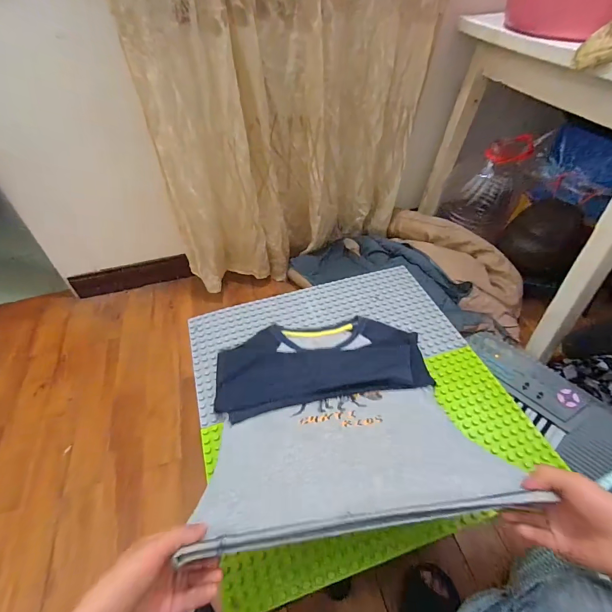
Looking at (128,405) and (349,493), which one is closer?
(349,493)

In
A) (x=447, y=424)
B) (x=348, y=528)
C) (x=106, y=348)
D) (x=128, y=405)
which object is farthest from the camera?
(x=106, y=348)

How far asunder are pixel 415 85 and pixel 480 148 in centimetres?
30.2

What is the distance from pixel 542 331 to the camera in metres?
0.91

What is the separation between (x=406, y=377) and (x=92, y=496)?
0.72m

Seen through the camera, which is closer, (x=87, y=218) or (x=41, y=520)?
(x=41, y=520)

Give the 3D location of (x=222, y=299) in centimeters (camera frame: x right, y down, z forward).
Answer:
(-27.9, -2.3, 118.2)

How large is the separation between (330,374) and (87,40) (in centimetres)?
129.8

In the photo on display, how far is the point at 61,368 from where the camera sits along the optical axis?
101.5 cm

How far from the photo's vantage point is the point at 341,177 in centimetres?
109.3

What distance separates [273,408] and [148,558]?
0.949 ft

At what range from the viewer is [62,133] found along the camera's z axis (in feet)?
3.85

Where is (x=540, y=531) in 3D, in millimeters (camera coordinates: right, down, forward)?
(240, 231, 362)

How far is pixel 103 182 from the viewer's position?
1.38m

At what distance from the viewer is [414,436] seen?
0.48m

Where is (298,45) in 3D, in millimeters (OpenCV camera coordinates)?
(-17, -606, 824)

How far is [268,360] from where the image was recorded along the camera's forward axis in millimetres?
652

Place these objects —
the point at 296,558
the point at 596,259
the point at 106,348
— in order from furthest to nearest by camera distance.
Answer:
the point at 106,348, the point at 596,259, the point at 296,558

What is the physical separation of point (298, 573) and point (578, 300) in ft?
2.65

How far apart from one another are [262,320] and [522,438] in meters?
0.49

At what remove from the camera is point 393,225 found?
1237 mm

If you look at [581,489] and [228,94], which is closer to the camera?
[581,489]

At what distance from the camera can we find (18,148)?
104.9 centimetres
